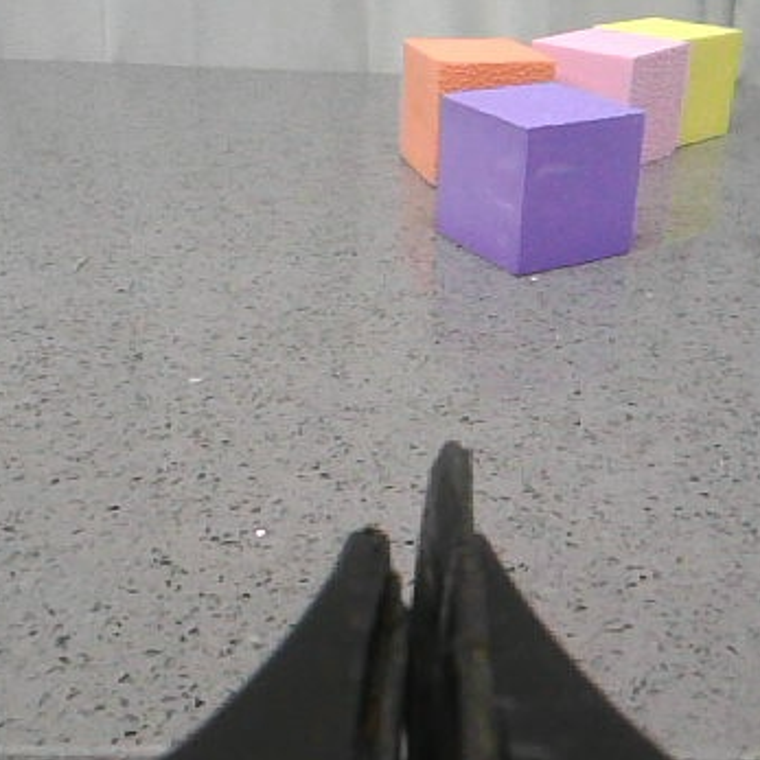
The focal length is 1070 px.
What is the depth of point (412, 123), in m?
0.55
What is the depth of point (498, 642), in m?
0.09
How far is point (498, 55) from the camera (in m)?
0.52
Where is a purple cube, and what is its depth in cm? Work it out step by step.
Position in the image: (542, 160)
Edges: (441, 176), (638, 182)
Size in pixels = sqrt((638 - 441)^2 + (182 - 176)^2) = 197 px
Physical size ≈ 8.1 cm
Distance = focal length * physical size / size in pixels = 1070 * 8.1 / 197 = 44.0 cm
